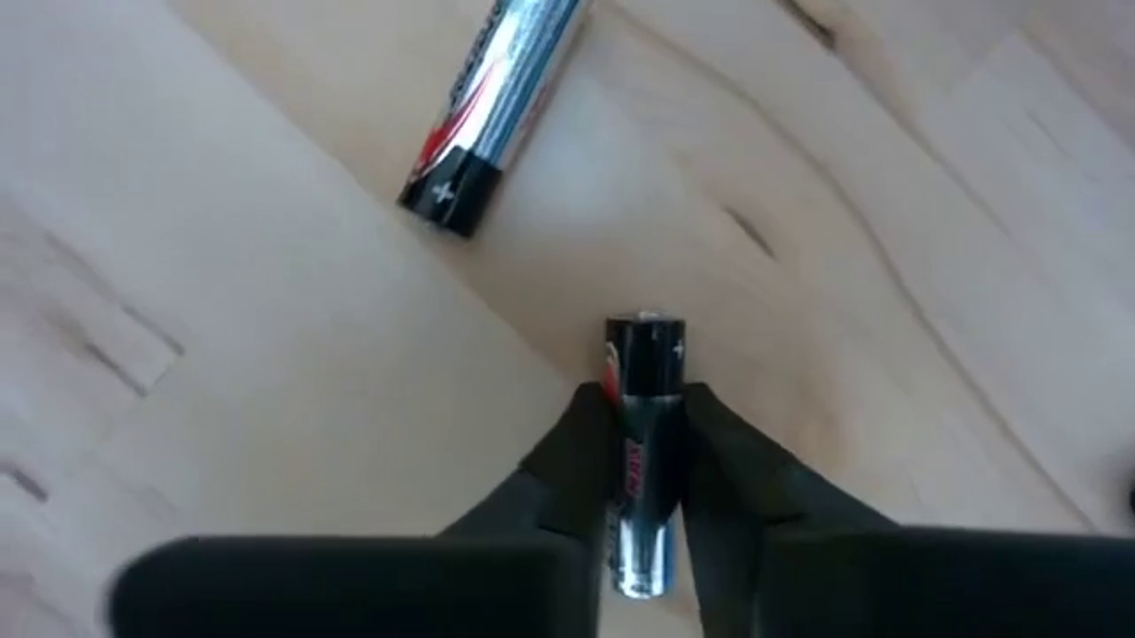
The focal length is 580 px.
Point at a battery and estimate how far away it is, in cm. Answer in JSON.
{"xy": [499, 94], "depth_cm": 8.3}
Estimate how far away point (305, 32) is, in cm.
8.5
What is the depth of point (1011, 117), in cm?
9.3
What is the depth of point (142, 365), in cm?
9.0
